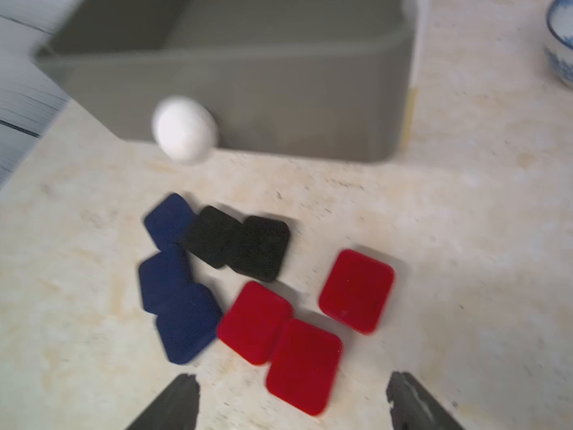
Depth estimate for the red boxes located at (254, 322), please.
Around 24 cm.

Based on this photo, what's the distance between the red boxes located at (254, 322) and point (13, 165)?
approx 62 cm

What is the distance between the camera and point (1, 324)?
It's roughly 35 cm from the lens.

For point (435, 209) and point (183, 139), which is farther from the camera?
It's point (435, 209).

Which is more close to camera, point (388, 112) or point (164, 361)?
Looks like point (388, 112).

